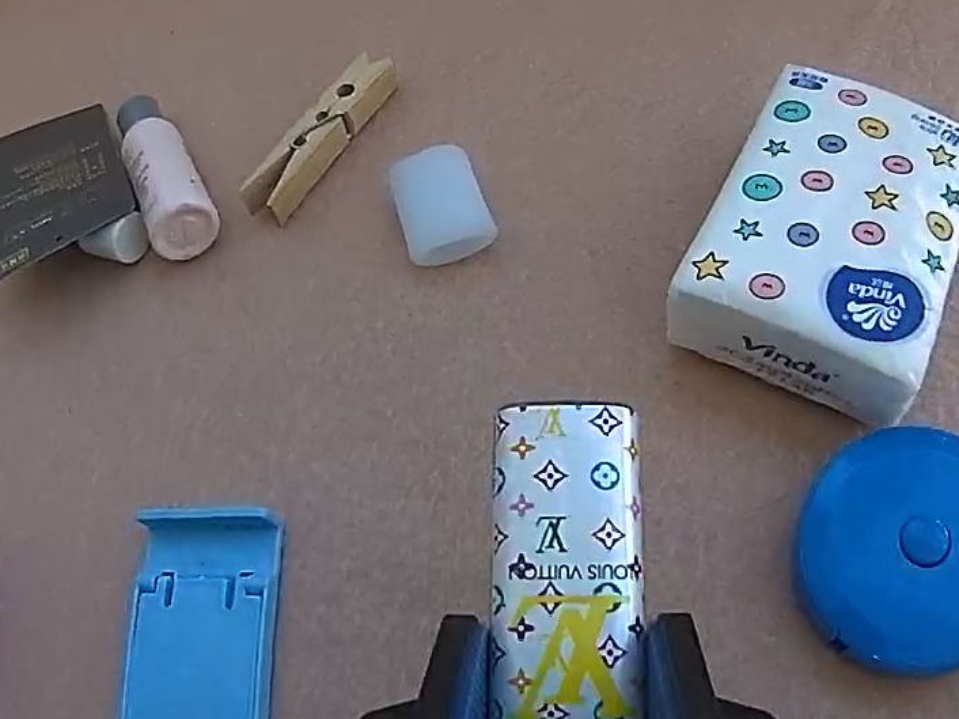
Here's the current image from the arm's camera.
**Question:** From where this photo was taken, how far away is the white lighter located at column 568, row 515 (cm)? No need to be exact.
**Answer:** 12

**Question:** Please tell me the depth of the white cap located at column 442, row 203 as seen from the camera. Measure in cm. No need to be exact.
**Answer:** 20

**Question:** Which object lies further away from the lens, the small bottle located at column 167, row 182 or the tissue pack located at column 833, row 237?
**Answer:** small bottle

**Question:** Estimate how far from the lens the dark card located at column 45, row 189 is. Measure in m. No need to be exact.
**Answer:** 0.22

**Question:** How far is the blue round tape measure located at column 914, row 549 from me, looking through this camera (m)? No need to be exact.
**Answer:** 0.15

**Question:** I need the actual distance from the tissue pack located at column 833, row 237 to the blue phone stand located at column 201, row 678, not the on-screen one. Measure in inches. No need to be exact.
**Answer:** 6

